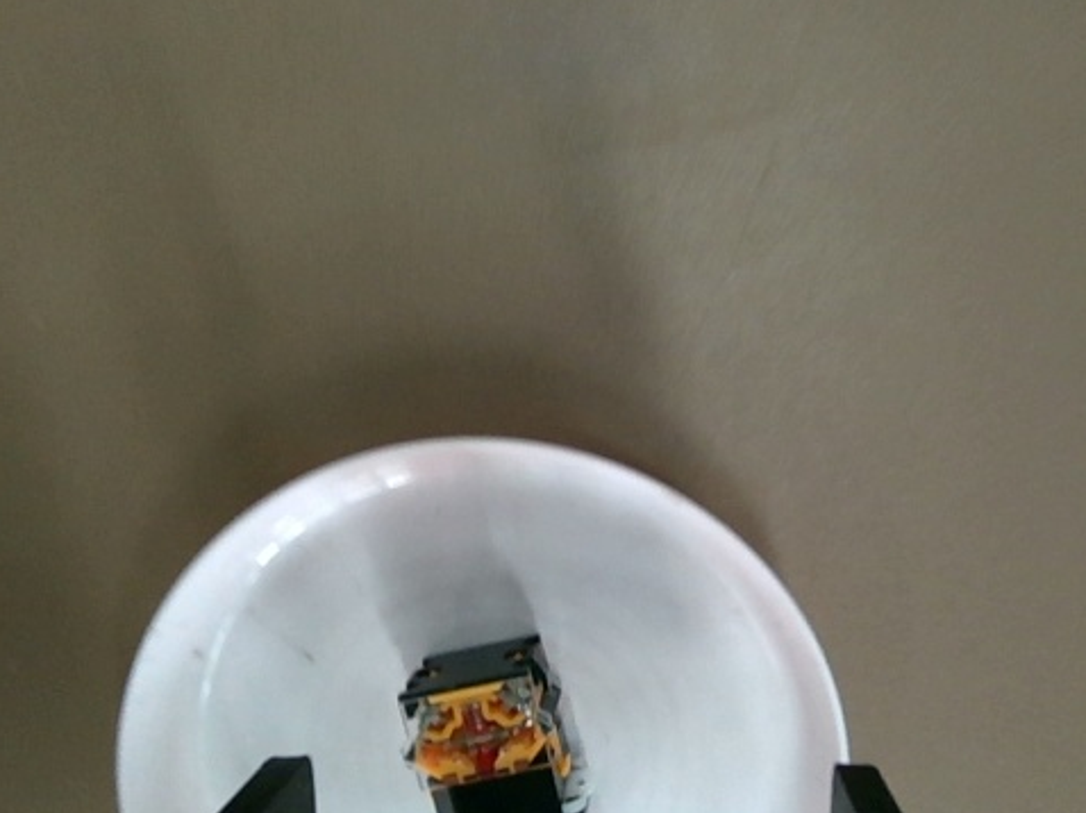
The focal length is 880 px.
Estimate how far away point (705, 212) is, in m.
0.214
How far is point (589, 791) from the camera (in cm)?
23.0
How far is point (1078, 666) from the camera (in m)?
0.239
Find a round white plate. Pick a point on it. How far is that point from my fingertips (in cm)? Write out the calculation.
Where the fingertips would meet: at (582, 785), depth ≈ 16.4 cm
Round white plate: at (398, 552), depth ≈ 22.1 cm
Ahead = object depth - fingertip depth = 22.1 - 16.4 = 5.7 cm
Right of the fingertips ≈ -5.0 cm
Down from the fingertips ≈ -3.8 cm
Total distance = sqrt(ahead^2 + right^2 + down^2) = sqrt(5.7^2 + (-5.0)^2 + (-3.8)^2) = 8.5 cm
